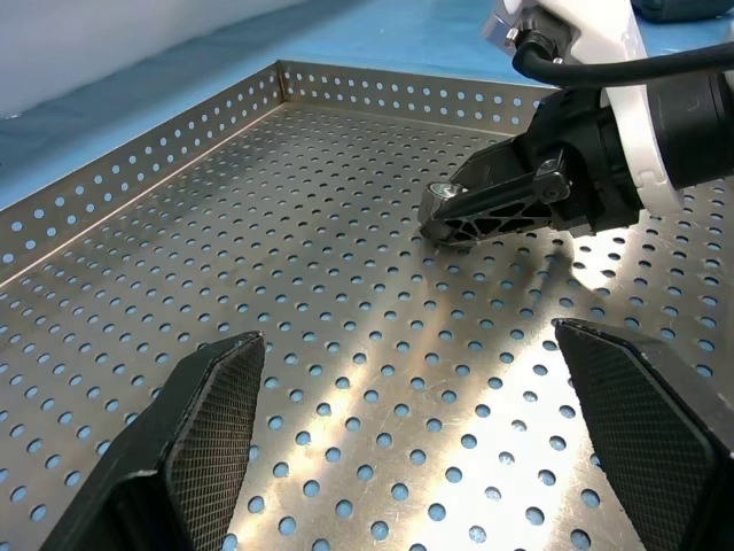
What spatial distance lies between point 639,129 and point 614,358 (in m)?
0.12

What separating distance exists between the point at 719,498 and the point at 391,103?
15.30 inches

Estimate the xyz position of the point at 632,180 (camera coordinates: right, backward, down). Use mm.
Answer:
(106, -176, -39)

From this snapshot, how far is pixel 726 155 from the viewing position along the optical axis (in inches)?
6.54

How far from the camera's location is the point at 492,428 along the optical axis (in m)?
0.19

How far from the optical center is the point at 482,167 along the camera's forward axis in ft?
0.82

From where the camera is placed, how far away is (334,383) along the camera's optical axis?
0.687 feet

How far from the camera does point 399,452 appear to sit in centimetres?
18.4

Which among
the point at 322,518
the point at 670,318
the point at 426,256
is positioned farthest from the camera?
the point at 426,256

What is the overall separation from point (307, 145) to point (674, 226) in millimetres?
270

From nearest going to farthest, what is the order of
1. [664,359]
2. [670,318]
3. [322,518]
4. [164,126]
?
[664,359] < [322,518] < [670,318] < [164,126]

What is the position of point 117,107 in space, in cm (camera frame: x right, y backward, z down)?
(-25.0, -45.0, -17.3)

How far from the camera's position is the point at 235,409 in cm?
8.4

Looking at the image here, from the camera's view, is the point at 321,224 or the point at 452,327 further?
the point at 321,224

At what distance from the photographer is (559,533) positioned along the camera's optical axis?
15.6 cm

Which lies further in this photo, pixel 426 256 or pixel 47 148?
pixel 47 148

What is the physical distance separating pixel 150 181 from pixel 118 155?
32 millimetres

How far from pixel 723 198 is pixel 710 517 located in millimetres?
305

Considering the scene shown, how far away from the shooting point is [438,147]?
1.188 ft

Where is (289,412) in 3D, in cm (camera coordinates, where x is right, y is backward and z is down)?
(-3.4, -20.0, 6.0)

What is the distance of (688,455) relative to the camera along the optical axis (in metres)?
0.06

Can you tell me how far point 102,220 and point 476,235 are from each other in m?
0.26

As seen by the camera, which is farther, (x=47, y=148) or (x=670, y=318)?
(x=47, y=148)
